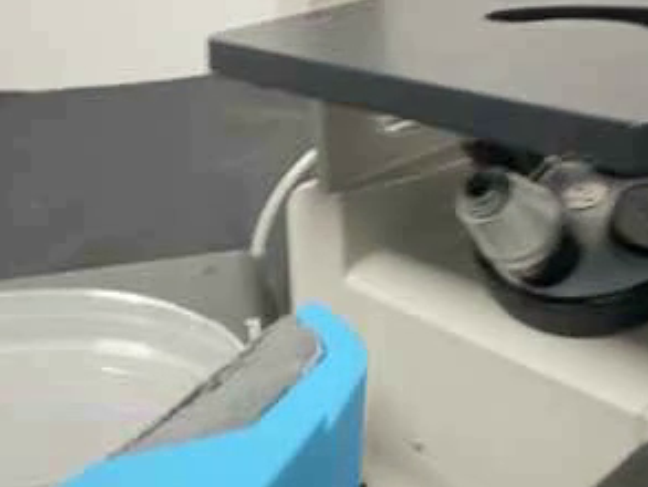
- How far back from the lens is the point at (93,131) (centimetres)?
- About 84.9 centimetres from the camera.
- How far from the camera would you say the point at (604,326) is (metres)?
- Roughly 0.272 metres from the viewpoint.
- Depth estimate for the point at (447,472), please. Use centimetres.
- The camera is 31.8 centimetres from the point at (447,472).
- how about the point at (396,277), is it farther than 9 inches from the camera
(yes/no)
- yes
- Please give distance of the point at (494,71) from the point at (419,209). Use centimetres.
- My estimate is 11.8 centimetres.
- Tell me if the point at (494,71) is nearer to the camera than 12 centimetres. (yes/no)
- no
